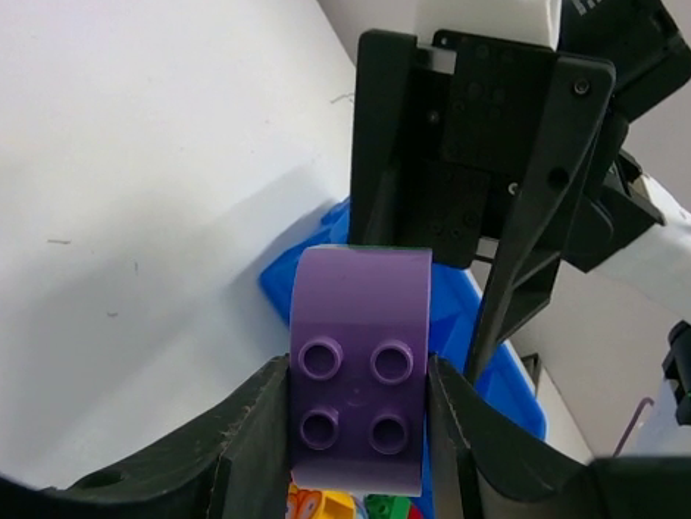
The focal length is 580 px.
A rope from the camera is just long enough to reach the purple lego at (360,297). Would it reach the green lego at (387,510) too? Return JSON.
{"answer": "no"}
Would the purple lego at (360,297) need a longer hook than the green lego at (387,510) to pull it in to the camera? Return JSON.
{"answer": "no"}
If a horizontal line swept up the image from its bottom edge, which would it touch first, the purple lego at (360,297) or the green lego at (387,510)? Return JSON.
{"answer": "the green lego"}
If the robot must leave behind whichever item appears nearer the top of the photo, which of the green lego at (387,510) or the purple lego at (360,297) does it take? Return JSON.
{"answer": "the green lego"}
Tapping the blue tray at (505,388) on its right edge sends it which way, toward the centre or away from the centre of the image? Return JSON.
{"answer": "toward the centre"}
